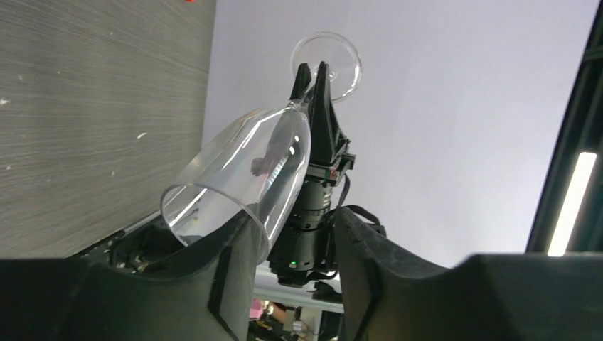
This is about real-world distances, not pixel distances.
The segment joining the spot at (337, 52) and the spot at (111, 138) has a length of 34.3 centimetres.
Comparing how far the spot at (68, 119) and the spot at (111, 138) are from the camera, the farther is the spot at (111, 138).
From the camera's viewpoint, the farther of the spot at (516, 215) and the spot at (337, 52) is the spot at (516, 215).
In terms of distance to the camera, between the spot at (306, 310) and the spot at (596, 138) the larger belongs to the spot at (596, 138).
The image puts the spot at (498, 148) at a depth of 81.8 centimetres.
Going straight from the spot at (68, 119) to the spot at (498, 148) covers 92.6 centimetres.
